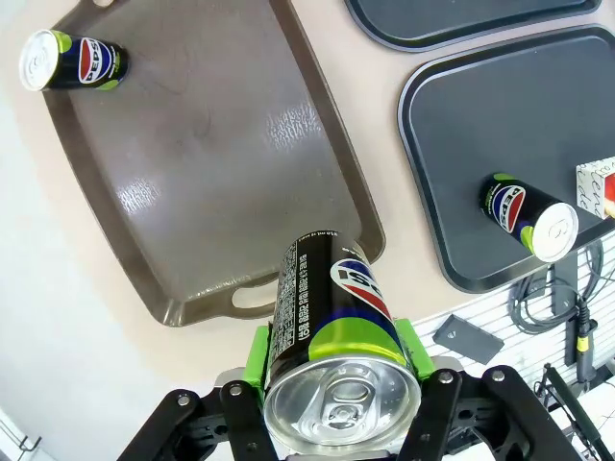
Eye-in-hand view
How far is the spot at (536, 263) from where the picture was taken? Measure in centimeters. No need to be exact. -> About 38 cm.
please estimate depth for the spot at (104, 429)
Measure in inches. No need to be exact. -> About 22 in.
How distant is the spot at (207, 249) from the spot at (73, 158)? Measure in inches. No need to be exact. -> About 8 in.
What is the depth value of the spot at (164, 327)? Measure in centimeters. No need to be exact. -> About 43 cm.
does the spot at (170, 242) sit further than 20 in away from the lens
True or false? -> False.
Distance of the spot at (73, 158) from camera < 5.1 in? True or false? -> False.
